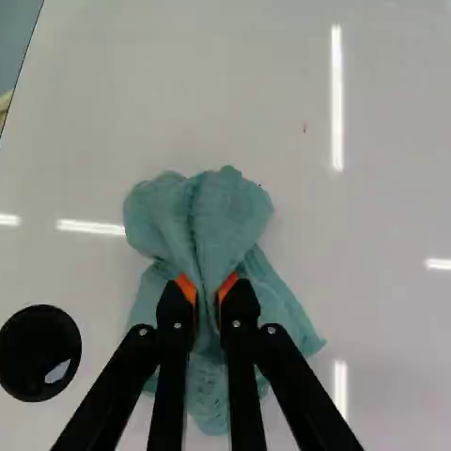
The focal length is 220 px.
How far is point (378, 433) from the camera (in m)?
0.19
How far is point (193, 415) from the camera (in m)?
0.18
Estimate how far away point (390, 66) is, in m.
0.28
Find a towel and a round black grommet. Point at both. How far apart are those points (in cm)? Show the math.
Towel: at (220, 217), depth ≈ 18.4 cm
Round black grommet: at (38, 353), depth ≈ 21.5 cm
Gap in the image plane ≈ 21.9 cm
Depth gap = 21.5 - 18.4 = 3.1 cm
Straight-line distance = sqrt(gap in the image plane^2 + depth gap^2) = sqrt(21.9^2 + 3.1^2) = 22.1 cm
